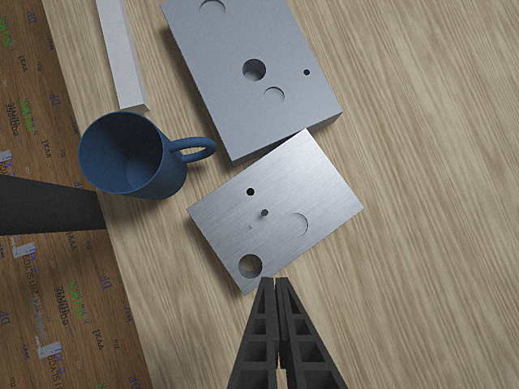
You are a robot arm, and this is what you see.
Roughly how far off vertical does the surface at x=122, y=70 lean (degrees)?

90 degrees

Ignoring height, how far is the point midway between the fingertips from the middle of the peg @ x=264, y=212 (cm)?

4.4 cm

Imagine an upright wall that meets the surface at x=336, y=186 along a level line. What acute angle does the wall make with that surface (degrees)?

90 degrees

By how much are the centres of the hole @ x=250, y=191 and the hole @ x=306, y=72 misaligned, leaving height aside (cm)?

15.2 cm

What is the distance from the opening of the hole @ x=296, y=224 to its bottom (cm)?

0.4 cm

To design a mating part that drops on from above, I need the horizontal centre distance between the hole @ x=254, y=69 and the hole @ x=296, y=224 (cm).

18.0 cm

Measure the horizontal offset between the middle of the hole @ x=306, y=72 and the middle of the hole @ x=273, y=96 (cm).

4.8 cm

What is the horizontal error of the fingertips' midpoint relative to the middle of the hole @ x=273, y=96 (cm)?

17.4 cm

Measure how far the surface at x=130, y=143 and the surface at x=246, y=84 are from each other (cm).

14.7 cm

